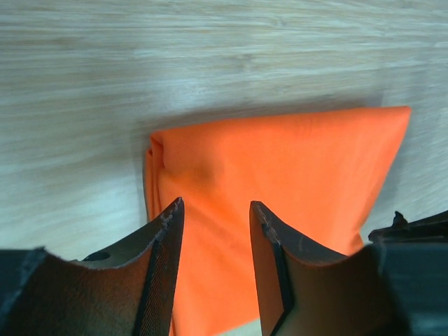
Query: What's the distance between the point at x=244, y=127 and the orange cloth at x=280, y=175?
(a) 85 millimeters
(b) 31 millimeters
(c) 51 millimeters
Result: c
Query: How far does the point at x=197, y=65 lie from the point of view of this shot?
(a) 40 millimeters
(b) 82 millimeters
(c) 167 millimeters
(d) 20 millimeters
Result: c
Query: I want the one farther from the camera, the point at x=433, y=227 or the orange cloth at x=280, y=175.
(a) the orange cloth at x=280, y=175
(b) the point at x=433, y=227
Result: b
